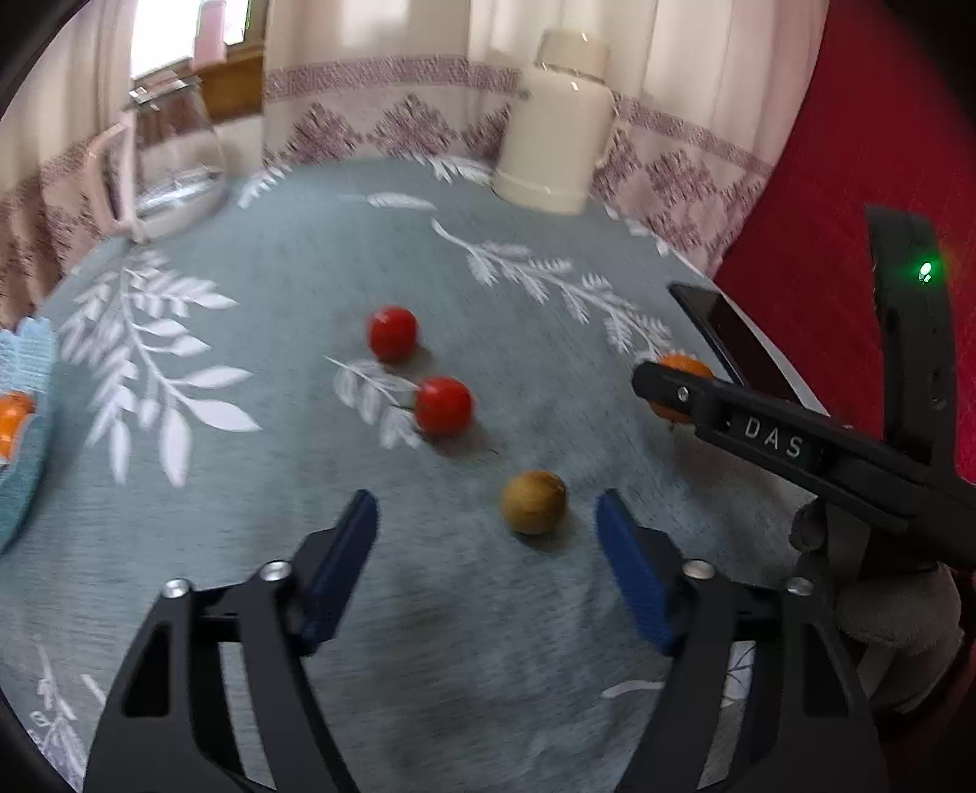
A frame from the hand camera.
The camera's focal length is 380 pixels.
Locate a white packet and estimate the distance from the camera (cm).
I don't see a white packet.
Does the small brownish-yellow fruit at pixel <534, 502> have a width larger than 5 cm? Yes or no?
No.
